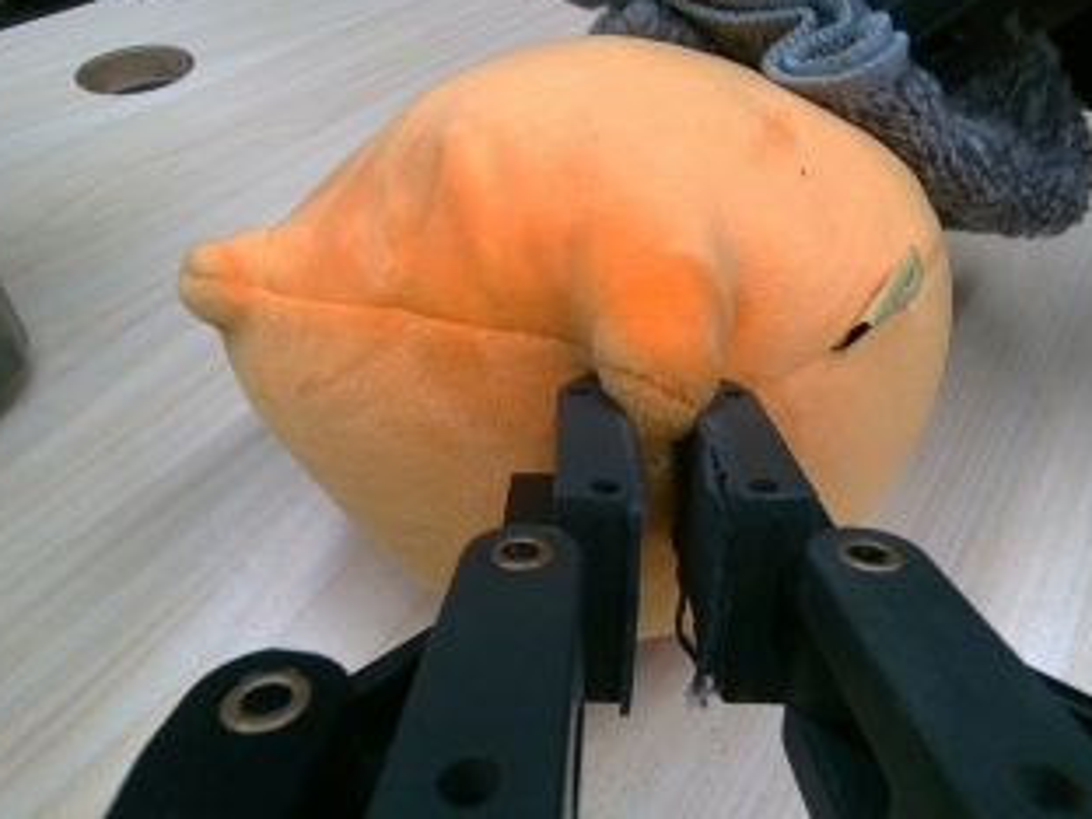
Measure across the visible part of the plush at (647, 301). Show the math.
True size ≈ 11.2 cm
Opposite edges: (339, 506), (879, 148)
Size in pixels = √((879 − 339)² + (506 − 148)²) = 648 px
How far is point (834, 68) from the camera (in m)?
0.15
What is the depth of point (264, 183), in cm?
28.3
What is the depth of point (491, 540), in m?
0.07
